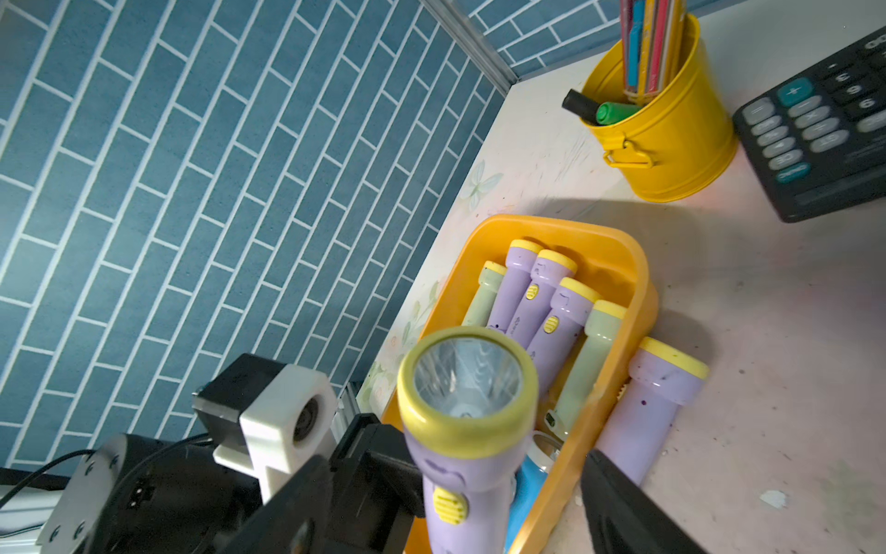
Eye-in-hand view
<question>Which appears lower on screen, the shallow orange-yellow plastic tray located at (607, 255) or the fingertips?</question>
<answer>the fingertips</answer>
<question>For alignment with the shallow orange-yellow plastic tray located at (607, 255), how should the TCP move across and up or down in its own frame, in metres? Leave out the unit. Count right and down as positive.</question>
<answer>[+0.153, +0.021]</answer>
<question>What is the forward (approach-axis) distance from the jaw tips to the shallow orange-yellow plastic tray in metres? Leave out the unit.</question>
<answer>0.221</answer>
